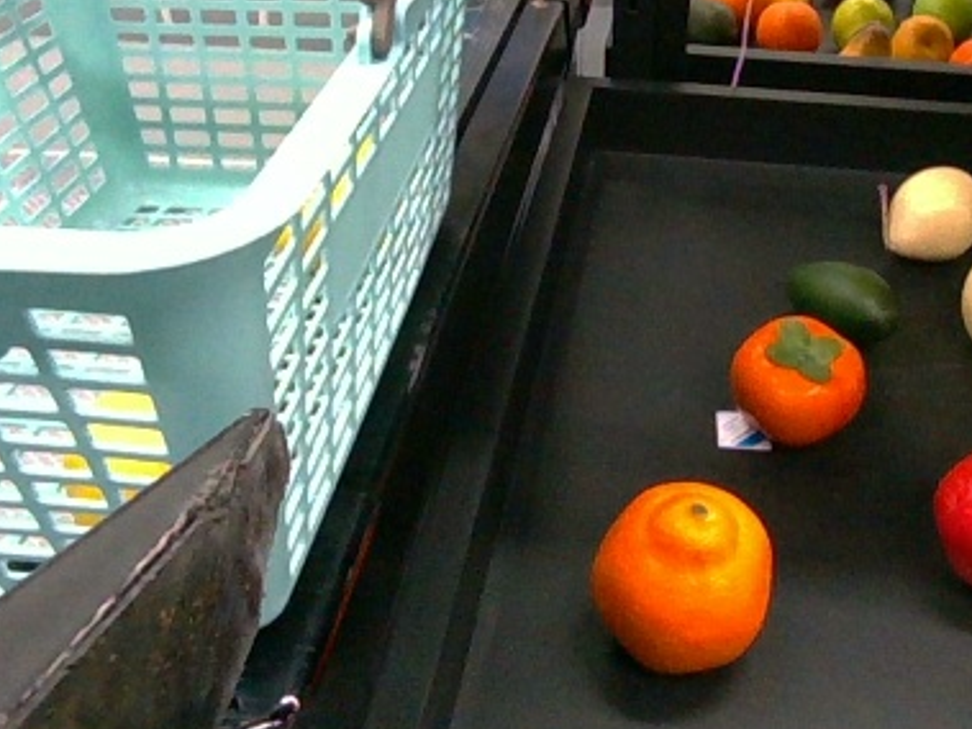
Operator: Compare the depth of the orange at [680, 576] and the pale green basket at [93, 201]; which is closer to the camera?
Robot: That's the orange.
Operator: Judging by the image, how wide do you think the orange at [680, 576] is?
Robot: I'd say 90 mm.
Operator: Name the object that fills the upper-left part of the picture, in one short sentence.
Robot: It is a pale green plastic basket with holes in its sides.
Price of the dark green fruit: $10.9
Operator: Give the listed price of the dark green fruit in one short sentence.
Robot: The dark green fruit is listed at $10.9.
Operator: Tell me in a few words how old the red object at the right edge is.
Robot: Can't tell from a photo.
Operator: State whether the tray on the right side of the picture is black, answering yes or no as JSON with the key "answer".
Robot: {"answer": "yes"}
